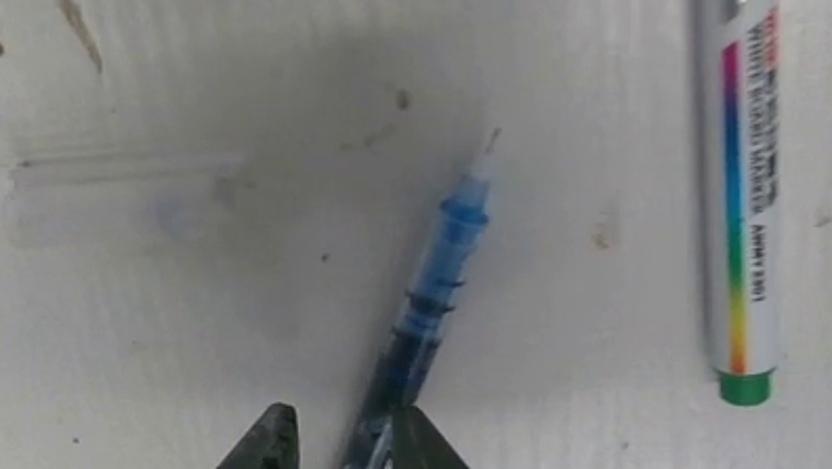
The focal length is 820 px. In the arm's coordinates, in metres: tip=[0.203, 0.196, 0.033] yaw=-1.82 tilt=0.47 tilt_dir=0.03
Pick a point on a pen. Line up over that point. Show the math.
Pen: pixel (408, 354)
Where the gripper would land: (357, 386)
Gap right in the picture: about 0.011 m
Gap up in the picture: about 0.011 m
Picture right, in the arm's axes = (cos(yaw), sin(yaw)) = (cos(-1.82), sin(-1.82)) = (-0.247, -0.969)
Picture up, in the arm's axes = (-sin(yaw), cos(yaw)) = (0.969, -0.247)
Move = gap right * picture right + gap up * picture up = 0.011 * (-0.247, -0.969) + 0.011 * (0.969, -0.247) = (0.008, -0.013) m
New position = tip + move = (0.203, 0.196) + (0.008, -0.013) = (0.211, 0.183) m
Distance to move = sqrt(0.008^2 + (-0.013)^2) = 0.015 m
Lined up already (within 0.02 m)? 0.015 < 0.02, so yes
